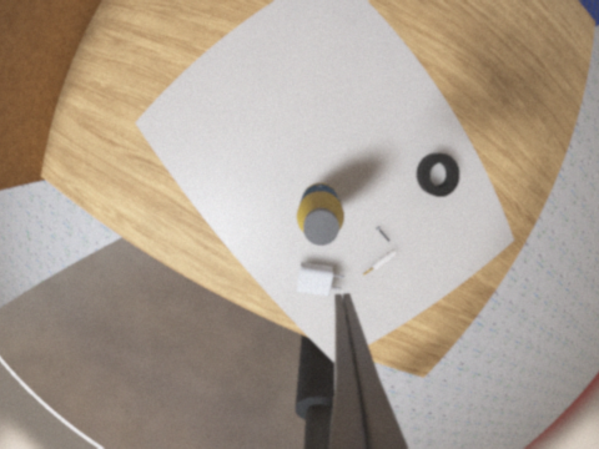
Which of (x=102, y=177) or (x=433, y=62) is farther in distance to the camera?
(x=102, y=177)

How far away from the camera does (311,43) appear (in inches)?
11.77

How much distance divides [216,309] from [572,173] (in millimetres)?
2175

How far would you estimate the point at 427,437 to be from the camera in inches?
71.08

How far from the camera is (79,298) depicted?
0.53 metres

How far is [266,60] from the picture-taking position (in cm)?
30.9

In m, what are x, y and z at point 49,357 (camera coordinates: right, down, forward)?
(-0.522, 0.274, 0.349)

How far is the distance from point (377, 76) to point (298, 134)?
12.8cm

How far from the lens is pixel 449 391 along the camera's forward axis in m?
1.62

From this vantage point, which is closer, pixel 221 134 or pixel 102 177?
pixel 221 134

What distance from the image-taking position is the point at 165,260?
1.285 ft

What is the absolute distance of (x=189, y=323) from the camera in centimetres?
69.8

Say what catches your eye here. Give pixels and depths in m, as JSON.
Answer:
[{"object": "bottle", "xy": [320, 220], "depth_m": 0.223}, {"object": "plug", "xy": [316, 278], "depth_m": 0.355}]

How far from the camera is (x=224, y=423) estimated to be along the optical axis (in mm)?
467

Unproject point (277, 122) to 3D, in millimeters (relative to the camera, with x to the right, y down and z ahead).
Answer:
(-28, -129, 330)

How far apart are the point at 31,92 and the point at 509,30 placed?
0.78 m

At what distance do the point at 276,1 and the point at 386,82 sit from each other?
7.42 inches

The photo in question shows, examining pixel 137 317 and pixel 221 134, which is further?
pixel 137 317
